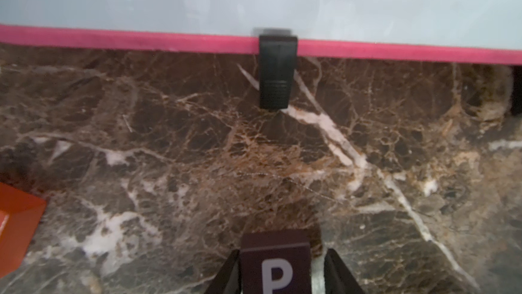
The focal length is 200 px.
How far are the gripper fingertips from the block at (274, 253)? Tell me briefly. About 14 mm from the block at (274, 253).
